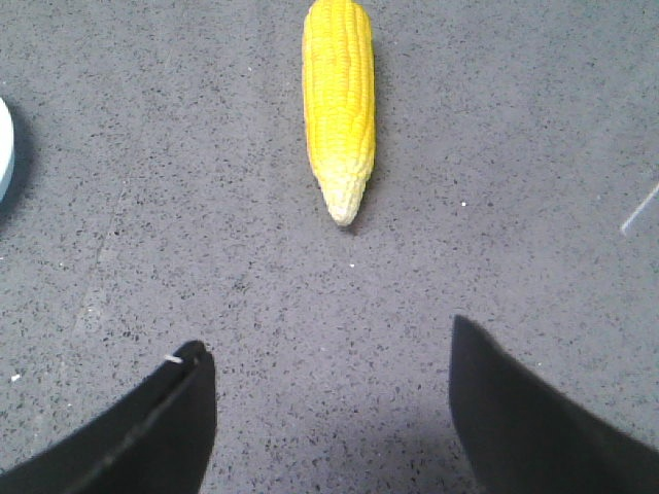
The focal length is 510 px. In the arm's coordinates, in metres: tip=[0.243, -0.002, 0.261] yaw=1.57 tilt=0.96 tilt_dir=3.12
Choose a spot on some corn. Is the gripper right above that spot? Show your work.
Corn: pixel (337, 45)
Going straight down, the gripper lands at: (331, 483)
Offset right in the image ≈ 0.007 m
Offset up in the image ≈ 0.256 m
Image right, in the arm's axes = (cos(yaw), sin(yaw)) = (cos(1.57), sin(1.57)) = (0.001, 1.000)
Image up, in the arm's axes = (-sin(yaw), cos(yaw)) = (-1.000, 0.001)
Move = offset right × image right + offset up × image up = 0.007 × (0.001, 1.000) + 0.256 × (-1.000, 0.001) = (-0.256, 0.007) m
Target = tip + move = (0.243, -0.002) + (-0.256, 0.007) = (-0.013, 0.005) m
Length of the move = √((-0.256)² + 0.007²) = 0.256 m
Lined up (within 0.02 m)? 0.256 ≥ 0.02, so no
